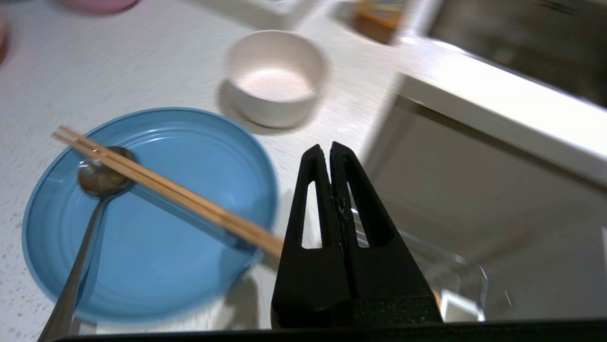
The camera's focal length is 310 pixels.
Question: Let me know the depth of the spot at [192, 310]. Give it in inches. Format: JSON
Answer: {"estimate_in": 9.0}

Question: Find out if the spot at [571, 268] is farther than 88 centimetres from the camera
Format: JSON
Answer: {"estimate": false}

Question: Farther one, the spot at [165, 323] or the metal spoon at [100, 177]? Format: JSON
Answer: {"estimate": "metal spoon at [100, 177]"}

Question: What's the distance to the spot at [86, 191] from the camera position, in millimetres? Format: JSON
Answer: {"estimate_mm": 269}

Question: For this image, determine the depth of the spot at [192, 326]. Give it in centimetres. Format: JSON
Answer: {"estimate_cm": 23.7}

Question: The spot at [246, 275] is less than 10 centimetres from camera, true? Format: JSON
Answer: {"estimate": false}

